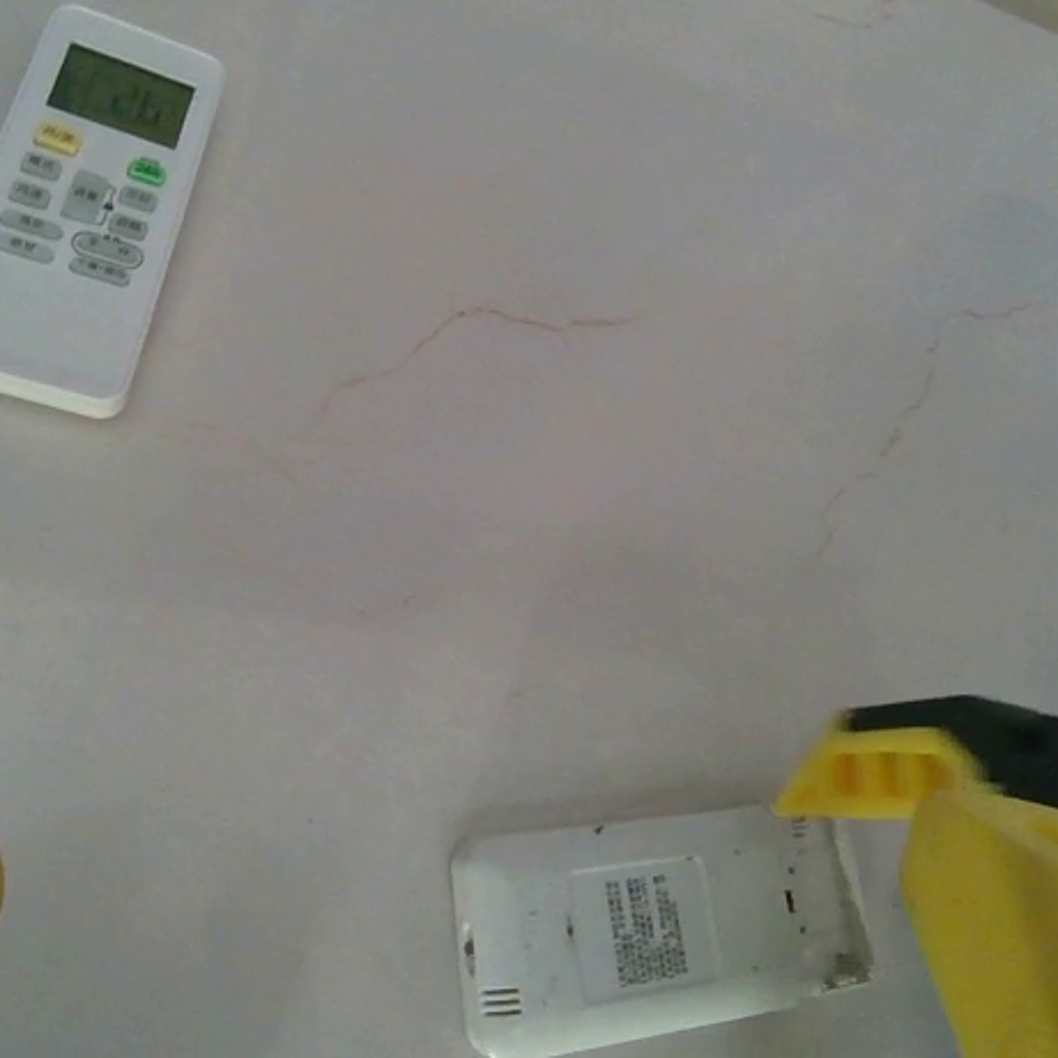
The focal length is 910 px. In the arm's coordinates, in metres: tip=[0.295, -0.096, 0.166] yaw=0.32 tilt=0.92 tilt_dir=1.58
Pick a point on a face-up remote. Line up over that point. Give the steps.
Face-up remote: pixel (72, 208)
Where the gripper would land: (223, 875)
Gap right in the picture ~ -0.060 m
Gap up in the picture ~ 0.171 m
Picture right, in the arm's axes = (cos(yaw), sin(yaw)) = (cos(0.32), sin(0.32)) = (0.949, 0.315)
Picture up, in the arm's axes = (-sin(yaw), cos(yaw)) = (-0.315, 0.949)
Move = gap right * picture right + gap up * picture up = -0.060 * (0.949, 0.315) + 0.171 * (-0.315, 0.949) = (-0.111, 0.143) m
Target = tip + move = (0.295, -0.096) + (-0.111, 0.143) = (0.184, 0.047) m
Length of the move = sqrt((-0.111)**2 + 0.143**2) = 0.181 m
Lined up before moving (within 0.02 m)? 0.181 >= 0.02, so no
